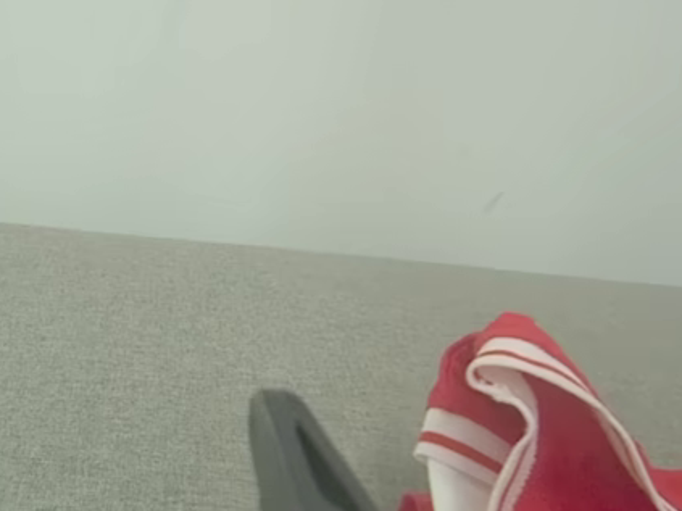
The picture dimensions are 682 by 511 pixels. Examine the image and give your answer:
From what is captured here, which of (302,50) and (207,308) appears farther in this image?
(302,50)

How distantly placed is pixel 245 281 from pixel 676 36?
16.89 inches

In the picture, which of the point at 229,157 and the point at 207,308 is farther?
the point at 229,157

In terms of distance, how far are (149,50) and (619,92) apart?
362mm

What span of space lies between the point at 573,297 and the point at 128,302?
10.28 inches

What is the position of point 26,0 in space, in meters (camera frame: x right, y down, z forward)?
(-0.232, -0.197, 0.588)

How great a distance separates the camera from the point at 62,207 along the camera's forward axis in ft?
2.105

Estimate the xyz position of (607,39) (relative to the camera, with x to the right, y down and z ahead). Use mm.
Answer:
(187, -155, 697)

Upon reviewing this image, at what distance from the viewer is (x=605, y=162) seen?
2.395 feet

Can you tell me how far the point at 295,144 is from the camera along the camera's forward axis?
67.1cm

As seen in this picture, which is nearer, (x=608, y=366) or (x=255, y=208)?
(x=608, y=366)

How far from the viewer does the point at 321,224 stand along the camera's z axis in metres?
0.699

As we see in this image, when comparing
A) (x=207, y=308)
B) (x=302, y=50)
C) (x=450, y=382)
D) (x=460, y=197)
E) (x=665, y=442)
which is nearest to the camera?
(x=450, y=382)

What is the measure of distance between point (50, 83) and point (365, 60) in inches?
9.54

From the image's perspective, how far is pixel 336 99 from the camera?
667mm

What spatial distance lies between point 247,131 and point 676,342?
1.125 ft

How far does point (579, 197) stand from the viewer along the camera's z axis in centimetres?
73.7

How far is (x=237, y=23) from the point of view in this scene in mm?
632

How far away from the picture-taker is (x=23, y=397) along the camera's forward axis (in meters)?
0.286

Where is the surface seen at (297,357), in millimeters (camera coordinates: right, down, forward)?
(-18, 45, 360)

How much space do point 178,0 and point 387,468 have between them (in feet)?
1.443

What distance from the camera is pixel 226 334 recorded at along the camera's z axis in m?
0.368

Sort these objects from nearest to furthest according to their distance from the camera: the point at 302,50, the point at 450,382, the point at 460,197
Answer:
1. the point at 450,382
2. the point at 302,50
3. the point at 460,197
